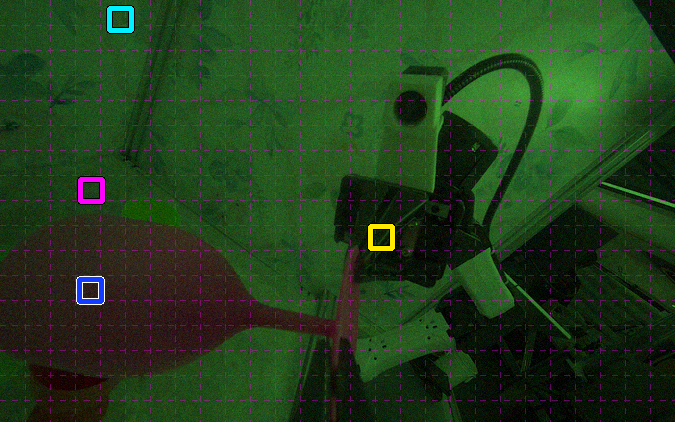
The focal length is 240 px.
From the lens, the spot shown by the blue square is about 11 cm away.
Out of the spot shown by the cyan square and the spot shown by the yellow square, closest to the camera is the spot shown by the yellow square.
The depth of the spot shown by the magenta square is 55 cm.
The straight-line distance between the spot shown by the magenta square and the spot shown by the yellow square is 72 cm.
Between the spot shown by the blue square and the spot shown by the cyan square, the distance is 67 cm.
